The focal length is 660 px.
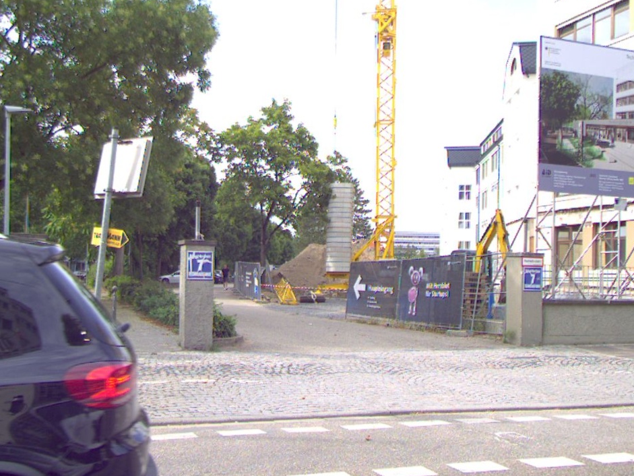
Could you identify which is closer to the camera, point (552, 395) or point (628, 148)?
point (552, 395)

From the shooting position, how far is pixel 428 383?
395 inches

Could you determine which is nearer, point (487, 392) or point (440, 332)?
point (487, 392)

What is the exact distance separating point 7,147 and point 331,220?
80.8 ft

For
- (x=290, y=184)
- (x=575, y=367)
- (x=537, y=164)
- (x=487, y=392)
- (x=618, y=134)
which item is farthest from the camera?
(x=290, y=184)

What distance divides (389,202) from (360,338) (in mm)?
26533

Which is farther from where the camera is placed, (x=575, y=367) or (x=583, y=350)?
(x=583, y=350)

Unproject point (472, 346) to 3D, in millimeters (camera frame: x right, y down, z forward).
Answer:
(3110, 2114, 13851)

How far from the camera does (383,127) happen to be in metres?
41.4

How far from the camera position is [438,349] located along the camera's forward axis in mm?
13111

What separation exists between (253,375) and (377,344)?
461cm

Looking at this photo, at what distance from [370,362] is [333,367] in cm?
95

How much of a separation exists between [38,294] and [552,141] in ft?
51.0

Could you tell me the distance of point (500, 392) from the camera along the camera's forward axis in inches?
378

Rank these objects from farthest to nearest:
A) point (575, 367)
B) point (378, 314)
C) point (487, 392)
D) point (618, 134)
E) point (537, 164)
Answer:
point (378, 314) → point (618, 134) → point (537, 164) → point (575, 367) → point (487, 392)

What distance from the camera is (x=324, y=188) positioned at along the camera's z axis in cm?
3979

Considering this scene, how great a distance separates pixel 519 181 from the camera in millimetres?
55289

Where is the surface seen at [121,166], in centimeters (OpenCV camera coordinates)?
(-234, -82, 775)

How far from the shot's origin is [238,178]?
4470 centimetres

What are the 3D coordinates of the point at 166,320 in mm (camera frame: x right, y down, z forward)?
(-650, 343, 2795)

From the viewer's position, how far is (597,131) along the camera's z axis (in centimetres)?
1712

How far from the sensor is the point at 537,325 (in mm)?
15418

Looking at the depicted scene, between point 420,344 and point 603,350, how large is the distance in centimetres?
373
